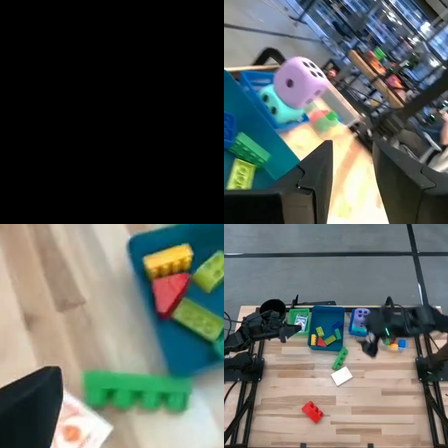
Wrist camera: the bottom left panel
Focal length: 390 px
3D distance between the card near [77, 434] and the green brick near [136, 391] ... 8.1 centimeters
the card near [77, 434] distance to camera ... 44.7 centimeters
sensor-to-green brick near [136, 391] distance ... 45.6 centimeters
